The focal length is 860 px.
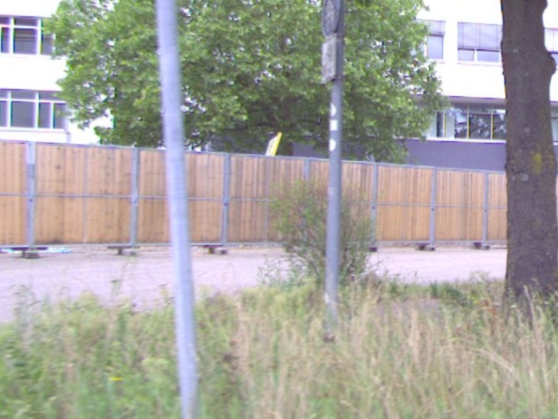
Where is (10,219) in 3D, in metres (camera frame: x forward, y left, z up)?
(18.02, 4.90, -0.19)

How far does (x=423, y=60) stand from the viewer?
3073 cm

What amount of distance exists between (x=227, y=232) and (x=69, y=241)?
334 cm

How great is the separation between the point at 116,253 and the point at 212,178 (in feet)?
8.17

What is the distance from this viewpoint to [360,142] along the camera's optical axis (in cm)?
3060

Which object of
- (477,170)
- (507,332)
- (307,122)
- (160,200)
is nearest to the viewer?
(507,332)

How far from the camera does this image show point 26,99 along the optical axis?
152 feet

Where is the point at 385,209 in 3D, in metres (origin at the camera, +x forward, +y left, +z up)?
(22.14, -2.76, -0.02)

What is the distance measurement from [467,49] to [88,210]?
32.5 m

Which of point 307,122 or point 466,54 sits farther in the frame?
point 466,54

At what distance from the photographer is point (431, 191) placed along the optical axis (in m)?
22.9

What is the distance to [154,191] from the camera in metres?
19.4

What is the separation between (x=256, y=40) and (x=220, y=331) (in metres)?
22.3

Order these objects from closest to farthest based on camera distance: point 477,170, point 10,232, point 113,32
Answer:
point 10,232
point 113,32
point 477,170

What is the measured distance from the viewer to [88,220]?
18.8 meters

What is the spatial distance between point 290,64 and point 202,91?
424 centimetres

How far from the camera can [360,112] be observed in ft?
102

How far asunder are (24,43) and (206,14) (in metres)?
27.7

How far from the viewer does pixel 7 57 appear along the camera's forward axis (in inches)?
1822

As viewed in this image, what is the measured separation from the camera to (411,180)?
22.5 meters

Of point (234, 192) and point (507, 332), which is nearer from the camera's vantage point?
point (507, 332)

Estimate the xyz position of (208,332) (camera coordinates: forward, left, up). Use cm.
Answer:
(539, 39, -71)

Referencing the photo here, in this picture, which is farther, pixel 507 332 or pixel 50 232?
pixel 50 232
